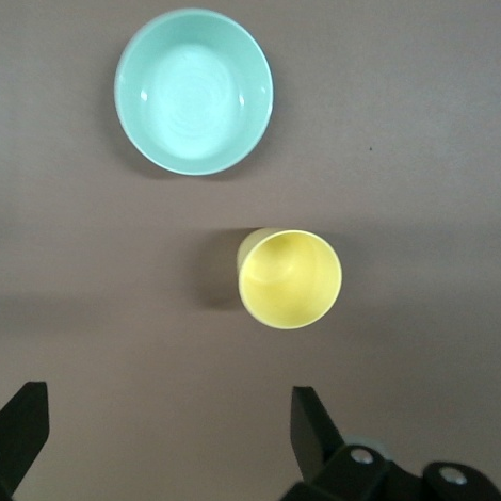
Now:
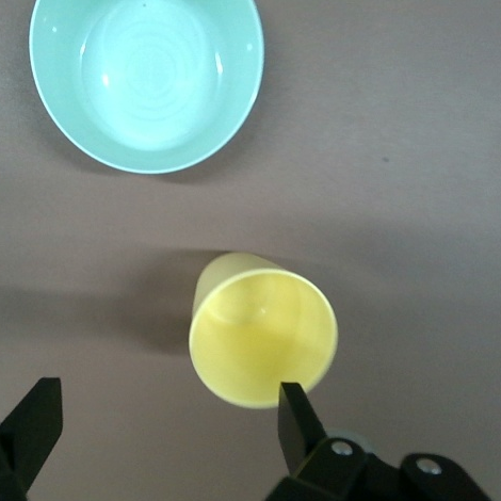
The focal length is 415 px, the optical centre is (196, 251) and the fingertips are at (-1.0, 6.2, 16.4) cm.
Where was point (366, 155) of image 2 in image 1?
[355, 147]
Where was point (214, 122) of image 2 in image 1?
[241, 134]
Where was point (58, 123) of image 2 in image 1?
[134, 142]
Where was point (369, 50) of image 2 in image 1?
[349, 70]
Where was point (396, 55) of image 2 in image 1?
[370, 72]
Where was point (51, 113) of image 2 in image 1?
[129, 135]
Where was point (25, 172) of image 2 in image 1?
[108, 183]
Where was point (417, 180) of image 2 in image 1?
[396, 162]
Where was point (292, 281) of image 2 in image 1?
[307, 239]
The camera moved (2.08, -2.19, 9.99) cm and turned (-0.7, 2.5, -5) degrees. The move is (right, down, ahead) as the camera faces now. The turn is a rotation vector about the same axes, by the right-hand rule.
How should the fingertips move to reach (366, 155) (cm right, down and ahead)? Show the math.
Match in image 1: (355, 147)
Lens distortion: small
With the camera's turn undone = (355, 147) rotated by (0.7, -2.5, 5) degrees = (344, 157)
Parallax in x = 344 - 366 = -22 px
Pixels from centre = 344 - 196 = 148 px
Depth = (focal length × move right - pixels from centre × move ahead) / parallax = (415 × 2.08 - 148 × 9.99) / (-22) = (863.2 - 1478.52) / (-22) = -615.32 / (-22) = 28.0 cm
Right of the camera ≈ 11.6 cm
Down from the camera ≈ -6.6 cm
Offset = (right, down, depth) - fingertips = (11.6, -6.6, 28.0) - (-1.0, 6.2, 16.4) = (12.6, -12.8, 11.6) cm
If I closed now, would that point be between the fingertips? no
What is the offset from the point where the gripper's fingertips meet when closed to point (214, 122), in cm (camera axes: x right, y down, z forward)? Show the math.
Match in image 1: (241, 134)
Lens distortion: small
With the camera's turn undone = (241, 134) rotated by (0.7, -2.5, 5) degrees = (233, 133)
Parallax in x = 233 - 214 = 19 px
Pixels from centre = 233 - 196 = 37 px
Depth = (focal length × move right - pixels from centre × move ahead) / parallax = (415 × 2.08 - 37 × 9.99) / 19 = (863.2 - 369.63) / 19 = 493.57 / 19 = 26.0 cm
Right of the camera = (x - centre x) × depth / focal length = (214 - 196) × 26.0 / 415 = 1.1 cm
Down from the camera = (y - centre y) × depth / focal length = (122 - 251) × 26.0 / 415 = -8.1 cm
Offset = (right, down, depth) - fingertips = (1.1, -8.1, 26.0) - (-1.0, 6.2, 16.4) = (2.1, -14.3, 9.6) cm
If I closed now, would that point be between the fingertips? no
